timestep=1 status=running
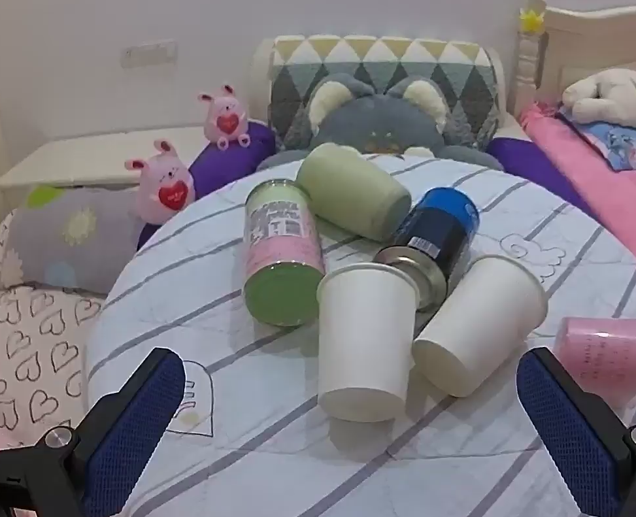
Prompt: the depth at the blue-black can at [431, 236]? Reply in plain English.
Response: Looks like 31.1 cm.

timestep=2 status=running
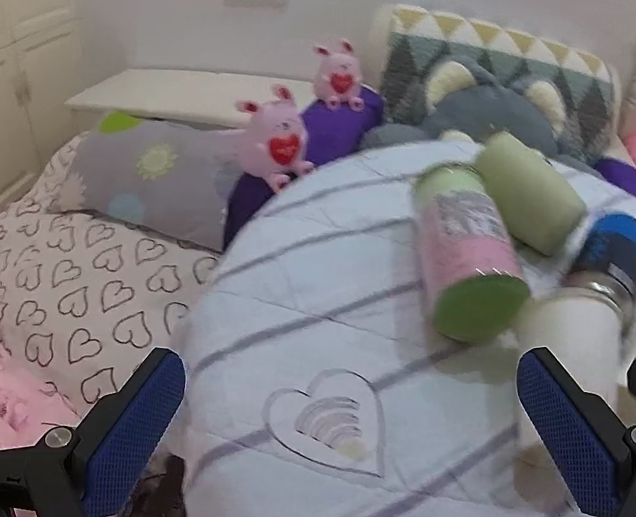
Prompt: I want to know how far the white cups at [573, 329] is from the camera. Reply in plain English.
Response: I'd estimate 18.6 cm.

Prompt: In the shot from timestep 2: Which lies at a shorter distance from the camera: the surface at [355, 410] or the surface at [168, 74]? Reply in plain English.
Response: Looks like the surface at [355, 410].

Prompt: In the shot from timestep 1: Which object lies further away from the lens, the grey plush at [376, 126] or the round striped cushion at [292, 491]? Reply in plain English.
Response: Probably the grey plush.

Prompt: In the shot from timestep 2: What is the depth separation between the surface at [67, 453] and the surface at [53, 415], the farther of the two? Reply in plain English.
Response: That's about 39.3 cm.

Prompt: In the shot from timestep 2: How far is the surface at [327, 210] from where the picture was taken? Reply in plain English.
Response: Maybe 35.1 cm.

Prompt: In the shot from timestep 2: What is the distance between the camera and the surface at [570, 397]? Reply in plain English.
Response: Estimated at 7.8 cm.

